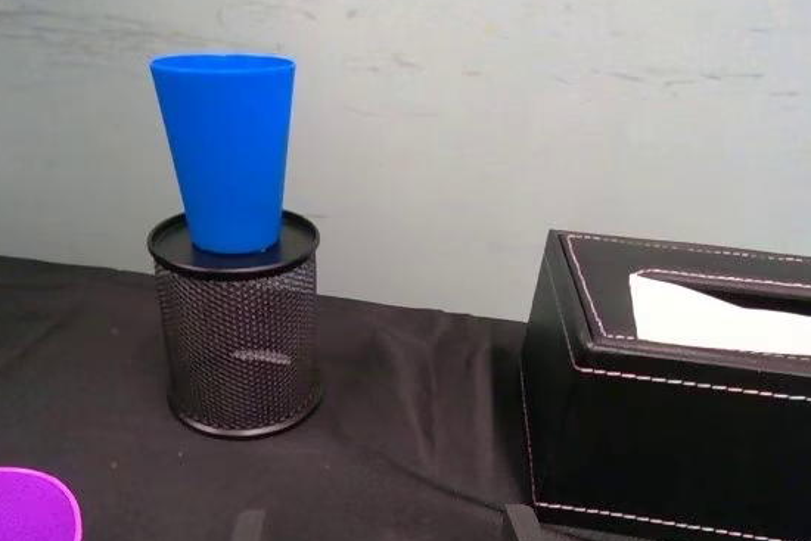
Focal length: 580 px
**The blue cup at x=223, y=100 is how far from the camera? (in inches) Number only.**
9.1

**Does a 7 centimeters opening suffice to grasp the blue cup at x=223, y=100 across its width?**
Yes

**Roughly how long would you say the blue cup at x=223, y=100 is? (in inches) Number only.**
3.8

